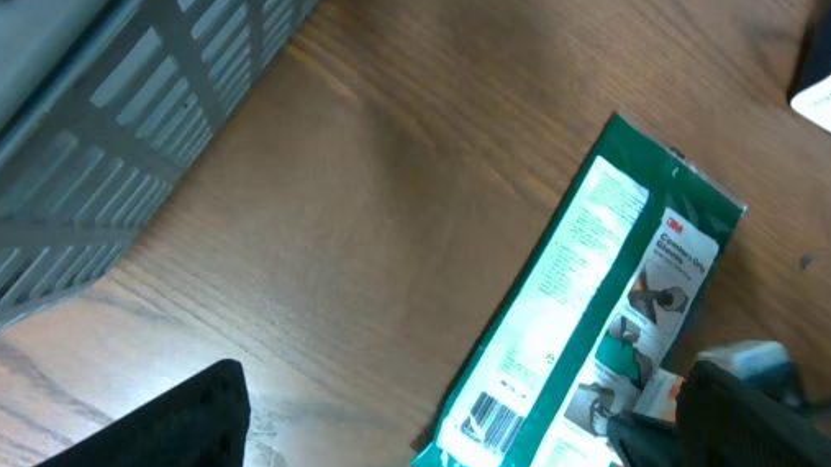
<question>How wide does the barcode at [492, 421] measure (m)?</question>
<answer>0.037</answer>
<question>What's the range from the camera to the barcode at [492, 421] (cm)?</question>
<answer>36.0</answer>
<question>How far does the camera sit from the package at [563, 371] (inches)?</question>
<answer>14.9</answer>
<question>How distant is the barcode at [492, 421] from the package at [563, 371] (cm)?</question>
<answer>6.1</answer>
